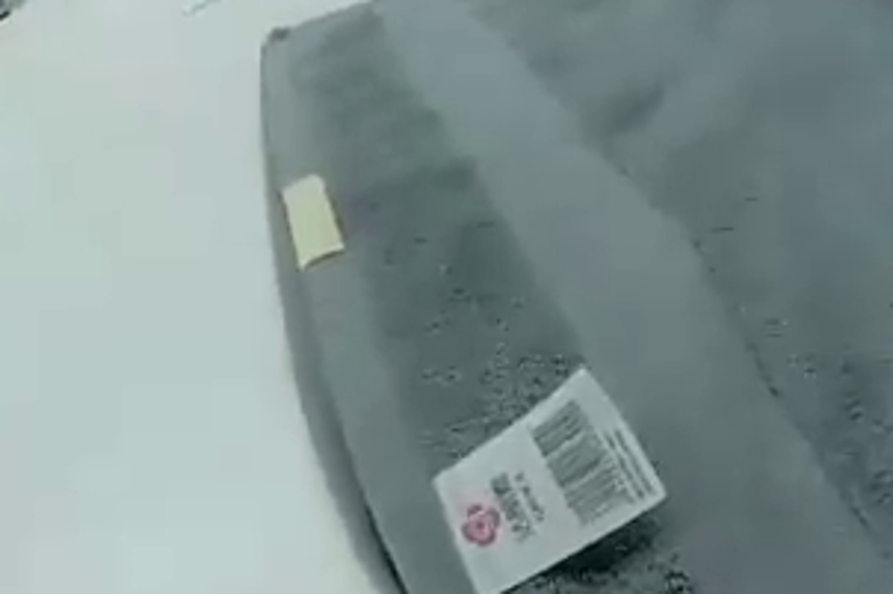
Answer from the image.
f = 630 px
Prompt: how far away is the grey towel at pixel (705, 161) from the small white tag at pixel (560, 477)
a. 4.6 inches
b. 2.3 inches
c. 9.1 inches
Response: a

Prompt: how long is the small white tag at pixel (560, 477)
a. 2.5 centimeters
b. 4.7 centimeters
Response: b

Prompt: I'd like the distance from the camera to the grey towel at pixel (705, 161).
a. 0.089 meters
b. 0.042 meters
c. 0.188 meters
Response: c

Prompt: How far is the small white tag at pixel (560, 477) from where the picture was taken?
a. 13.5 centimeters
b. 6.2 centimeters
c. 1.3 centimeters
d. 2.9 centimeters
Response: a

